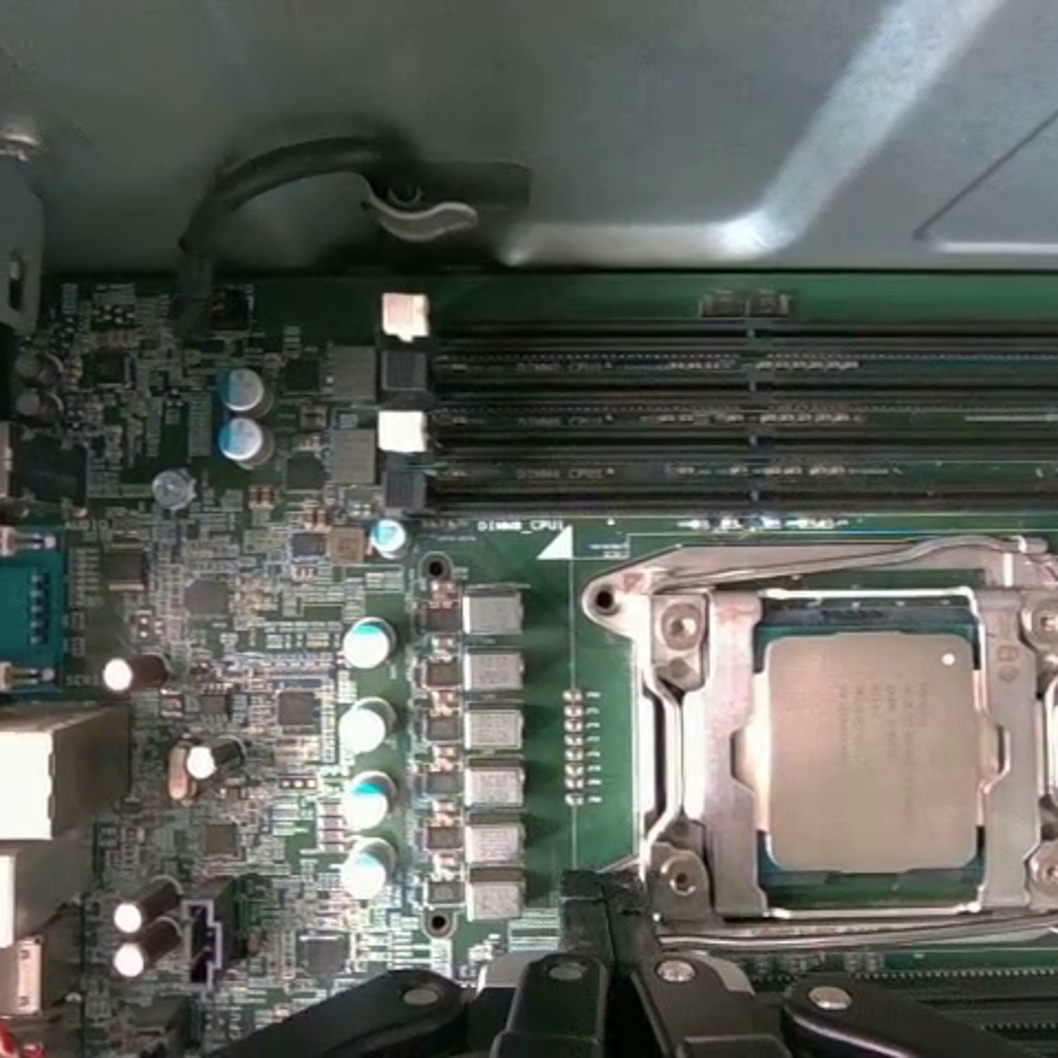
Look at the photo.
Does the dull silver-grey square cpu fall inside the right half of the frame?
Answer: yes
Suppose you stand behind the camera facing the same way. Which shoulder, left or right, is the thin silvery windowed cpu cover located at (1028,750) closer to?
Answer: right
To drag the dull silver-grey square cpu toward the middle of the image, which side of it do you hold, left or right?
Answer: left
